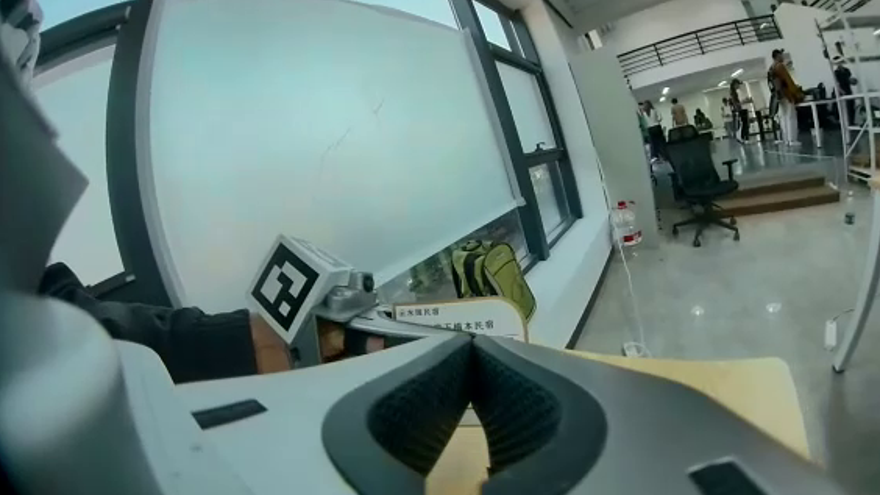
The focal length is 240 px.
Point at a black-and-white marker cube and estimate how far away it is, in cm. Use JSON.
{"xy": [287, 286], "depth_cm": 15.1}
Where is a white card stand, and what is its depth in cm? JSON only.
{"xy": [467, 316], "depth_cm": 18.7}
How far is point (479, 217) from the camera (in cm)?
125.0
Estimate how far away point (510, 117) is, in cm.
142.7
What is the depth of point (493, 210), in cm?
134.6
